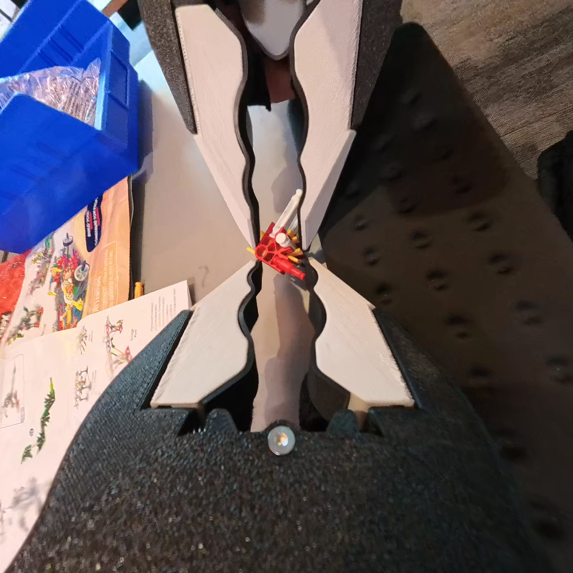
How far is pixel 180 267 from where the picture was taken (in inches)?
8.41

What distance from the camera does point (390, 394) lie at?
0.211ft

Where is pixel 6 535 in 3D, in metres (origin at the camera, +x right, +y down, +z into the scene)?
(-0.254, 0.225, 0.218)

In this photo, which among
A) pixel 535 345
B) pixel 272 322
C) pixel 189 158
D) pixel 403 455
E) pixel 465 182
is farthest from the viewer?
pixel 189 158

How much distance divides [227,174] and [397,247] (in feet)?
0.302

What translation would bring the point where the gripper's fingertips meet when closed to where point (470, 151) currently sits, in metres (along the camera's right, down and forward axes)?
(0.090, -0.051, -0.033)

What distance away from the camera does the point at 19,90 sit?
301 mm

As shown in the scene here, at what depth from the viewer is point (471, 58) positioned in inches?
38.46

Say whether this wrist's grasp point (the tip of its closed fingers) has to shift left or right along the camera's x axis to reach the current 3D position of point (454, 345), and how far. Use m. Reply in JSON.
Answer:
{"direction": "right", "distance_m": 0.071}

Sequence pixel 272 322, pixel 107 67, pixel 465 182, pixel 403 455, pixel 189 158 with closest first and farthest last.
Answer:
pixel 403 455 → pixel 465 182 → pixel 272 322 → pixel 189 158 → pixel 107 67

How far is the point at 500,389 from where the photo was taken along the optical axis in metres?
0.092

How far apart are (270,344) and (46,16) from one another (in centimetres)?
47.5

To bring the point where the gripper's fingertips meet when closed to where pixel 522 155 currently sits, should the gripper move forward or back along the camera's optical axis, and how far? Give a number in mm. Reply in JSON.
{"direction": "forward", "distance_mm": 668}

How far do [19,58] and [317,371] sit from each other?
1.770 feet

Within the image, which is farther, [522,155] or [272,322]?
[522,155]

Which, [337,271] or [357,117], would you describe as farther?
[337,271]

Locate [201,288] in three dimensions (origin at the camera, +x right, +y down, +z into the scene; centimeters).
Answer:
(-7.0, 0.2, 19.7)

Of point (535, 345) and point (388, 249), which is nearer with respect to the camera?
point (535, 345)

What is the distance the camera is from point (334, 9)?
0.284 ft

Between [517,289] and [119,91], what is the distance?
401 millimetres

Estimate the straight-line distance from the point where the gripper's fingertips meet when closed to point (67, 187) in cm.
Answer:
30.2

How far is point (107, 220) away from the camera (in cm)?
25.4

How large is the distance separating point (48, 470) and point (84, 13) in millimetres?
496

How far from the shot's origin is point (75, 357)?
223mm

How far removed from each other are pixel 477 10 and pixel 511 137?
0.666 m

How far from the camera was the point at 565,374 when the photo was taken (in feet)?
0.282

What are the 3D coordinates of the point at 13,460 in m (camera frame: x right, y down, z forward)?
(-0.258, 0.165, 0.228)
